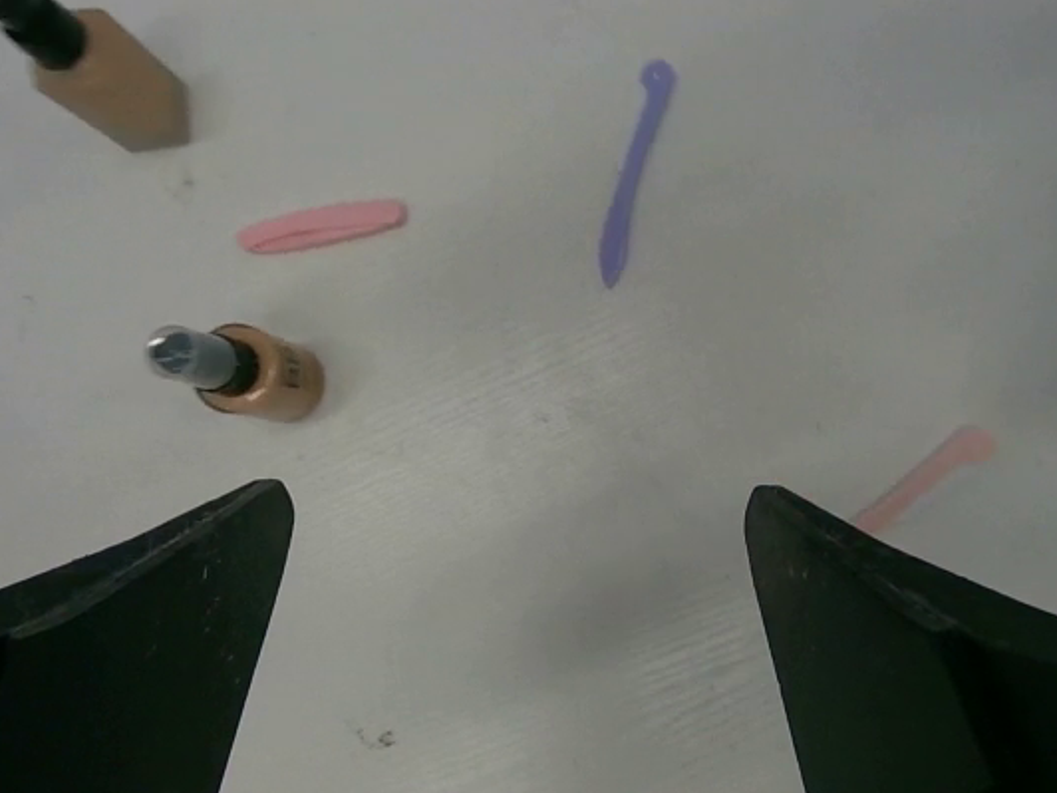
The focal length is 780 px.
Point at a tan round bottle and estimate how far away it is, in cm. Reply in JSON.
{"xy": [243, 368], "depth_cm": 29.4}
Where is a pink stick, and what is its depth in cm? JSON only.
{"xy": [972, 446], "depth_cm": 33.0}
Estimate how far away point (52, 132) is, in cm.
37.9
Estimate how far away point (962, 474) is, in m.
0.330
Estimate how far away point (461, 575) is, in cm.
34.2
